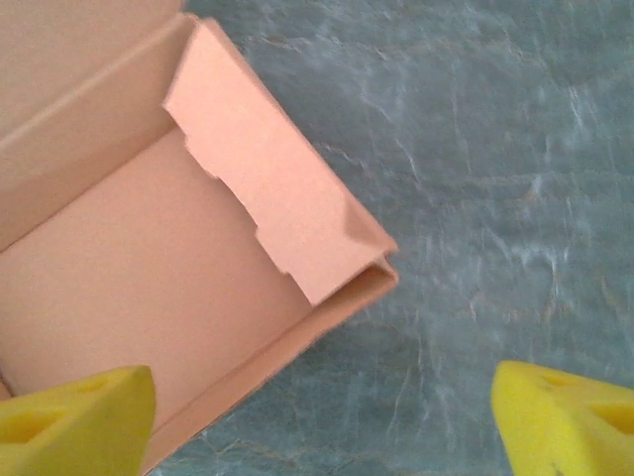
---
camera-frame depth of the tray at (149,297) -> 6.2 inches
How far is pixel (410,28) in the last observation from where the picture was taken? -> 6.8 inches
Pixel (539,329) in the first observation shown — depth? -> 6.2 inches
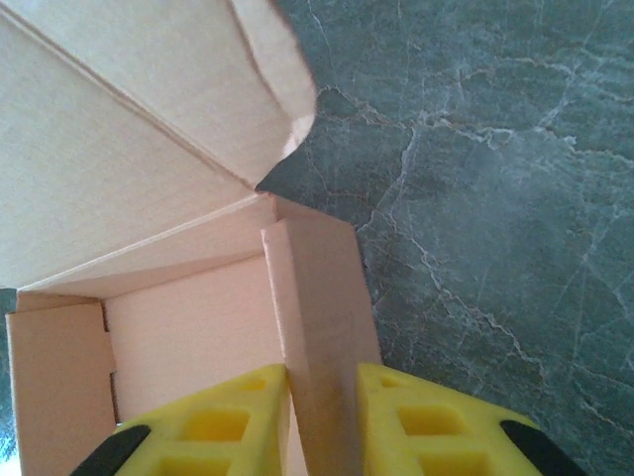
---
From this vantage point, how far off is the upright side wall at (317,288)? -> 3.8 inches
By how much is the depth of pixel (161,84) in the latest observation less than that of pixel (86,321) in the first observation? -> 3.6 inches
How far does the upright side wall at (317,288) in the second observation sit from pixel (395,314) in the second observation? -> 1.3 inches
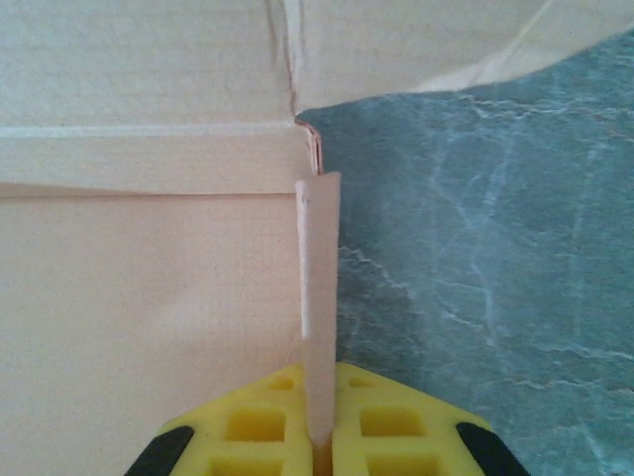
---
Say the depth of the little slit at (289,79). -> 4.0 inches
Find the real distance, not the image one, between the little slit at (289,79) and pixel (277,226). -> 1.5 inches
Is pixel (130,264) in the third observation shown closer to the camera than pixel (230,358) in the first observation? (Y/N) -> Y
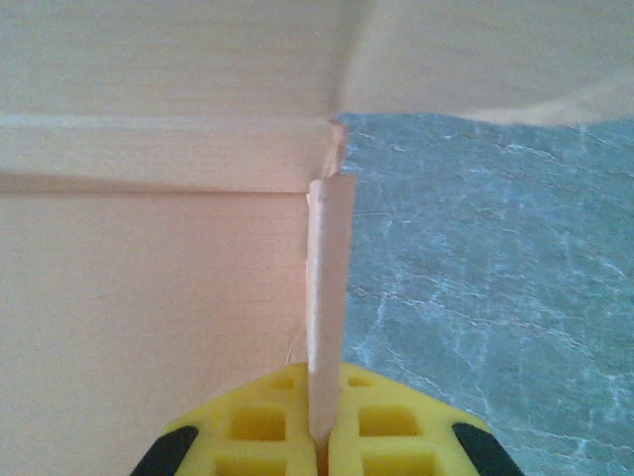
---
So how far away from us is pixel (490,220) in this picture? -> 11.4 inches
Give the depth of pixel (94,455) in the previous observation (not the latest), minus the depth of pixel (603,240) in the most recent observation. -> -6.7 inches
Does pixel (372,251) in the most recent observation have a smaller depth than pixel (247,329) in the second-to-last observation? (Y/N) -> N
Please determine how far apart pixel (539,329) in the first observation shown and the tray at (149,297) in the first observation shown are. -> 6.3 inches
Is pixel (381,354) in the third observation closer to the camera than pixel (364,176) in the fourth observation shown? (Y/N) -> Y
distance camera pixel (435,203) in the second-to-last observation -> 4.0 inches
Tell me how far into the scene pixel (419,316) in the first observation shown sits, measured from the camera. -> 6.2 inches
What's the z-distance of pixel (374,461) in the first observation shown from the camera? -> 5.9 inches
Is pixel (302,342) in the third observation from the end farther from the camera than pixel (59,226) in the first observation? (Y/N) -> N
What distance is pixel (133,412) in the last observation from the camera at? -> 3.9 inches
